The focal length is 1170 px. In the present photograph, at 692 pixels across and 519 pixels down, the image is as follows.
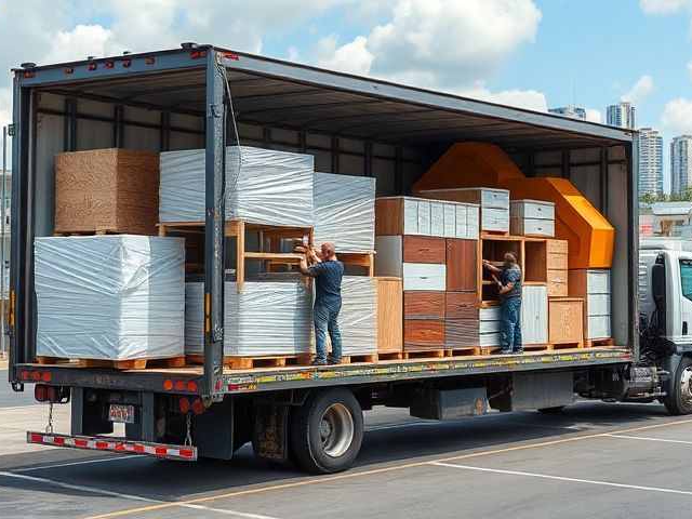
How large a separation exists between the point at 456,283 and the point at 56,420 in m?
6.47

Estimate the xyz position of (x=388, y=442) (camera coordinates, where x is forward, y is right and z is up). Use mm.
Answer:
(14521, 531, -2280)

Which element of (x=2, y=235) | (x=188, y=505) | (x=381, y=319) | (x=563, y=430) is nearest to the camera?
(x=188, y=505)

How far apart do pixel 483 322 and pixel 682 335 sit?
16.1ft

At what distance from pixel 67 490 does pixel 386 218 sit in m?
4.60

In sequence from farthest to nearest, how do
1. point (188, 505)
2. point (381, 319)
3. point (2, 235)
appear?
point (2, 235), point (381, 319), point (188, 505)

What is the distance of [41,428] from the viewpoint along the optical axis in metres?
15.6

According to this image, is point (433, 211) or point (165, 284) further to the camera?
point (433, 211)

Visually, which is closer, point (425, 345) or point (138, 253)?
point (138, 253)

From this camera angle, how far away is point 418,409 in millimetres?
13402

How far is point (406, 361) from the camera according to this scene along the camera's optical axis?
491 inches

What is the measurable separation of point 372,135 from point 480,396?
165 inches

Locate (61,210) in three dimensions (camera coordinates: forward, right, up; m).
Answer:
(11.77, -2.87, 0.50)

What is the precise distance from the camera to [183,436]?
11.1 metres

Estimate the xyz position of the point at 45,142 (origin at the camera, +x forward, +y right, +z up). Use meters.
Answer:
(12.04, -3.09, 1.21)

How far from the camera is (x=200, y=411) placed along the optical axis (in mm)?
10281

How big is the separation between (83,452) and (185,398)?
3701 millimetres

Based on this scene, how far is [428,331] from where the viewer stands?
13120 mm

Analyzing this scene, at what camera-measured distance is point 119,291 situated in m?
10.6

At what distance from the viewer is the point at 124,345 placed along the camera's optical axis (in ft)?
35.1

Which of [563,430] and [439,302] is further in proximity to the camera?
[563,430]

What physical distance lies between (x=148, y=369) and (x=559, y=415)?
28.5ft

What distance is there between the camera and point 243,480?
11.5 metres
